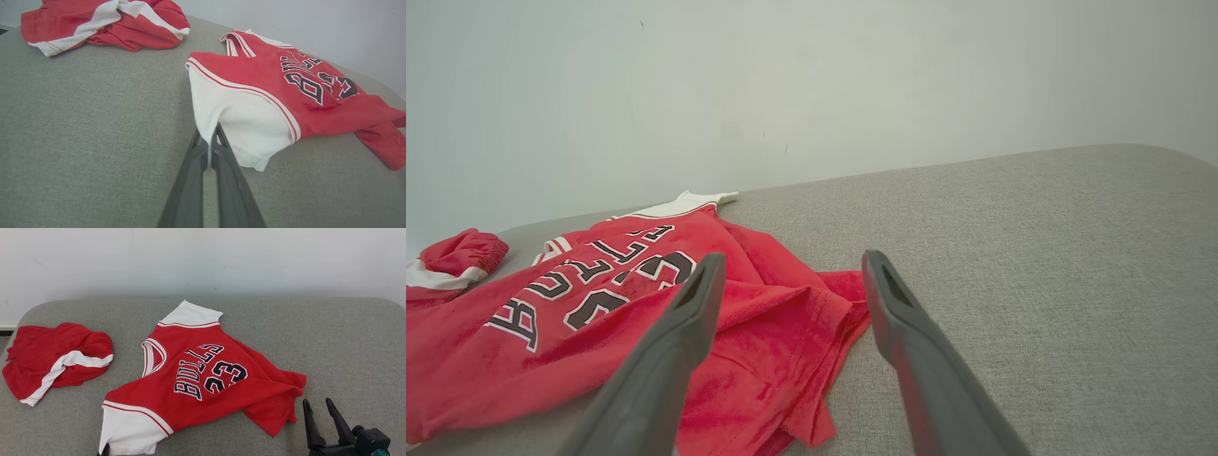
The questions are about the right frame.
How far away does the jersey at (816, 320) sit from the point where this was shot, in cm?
18.5
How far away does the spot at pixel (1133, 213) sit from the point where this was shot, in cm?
26.4
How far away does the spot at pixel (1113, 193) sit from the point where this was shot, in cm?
29.7
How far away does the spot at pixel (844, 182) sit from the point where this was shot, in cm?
43.4
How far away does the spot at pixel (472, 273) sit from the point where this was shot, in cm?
36.1
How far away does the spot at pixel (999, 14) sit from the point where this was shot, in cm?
49.3
